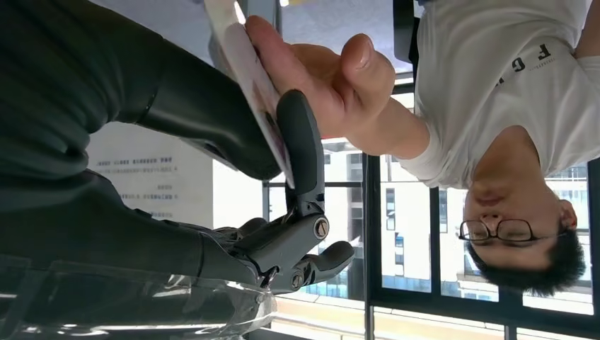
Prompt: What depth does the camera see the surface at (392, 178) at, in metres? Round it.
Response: Roughly 3.37m.

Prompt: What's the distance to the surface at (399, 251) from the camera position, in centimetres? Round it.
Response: Approximately 331cm.

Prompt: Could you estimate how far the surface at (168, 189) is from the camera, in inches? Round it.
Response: The surface at (168, 189) sits about 119in away.

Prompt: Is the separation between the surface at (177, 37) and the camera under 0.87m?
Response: No

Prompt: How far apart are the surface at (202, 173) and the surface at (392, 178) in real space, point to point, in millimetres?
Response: Somewhere around 2009mm.

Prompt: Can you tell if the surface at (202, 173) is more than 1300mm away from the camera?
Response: Yes

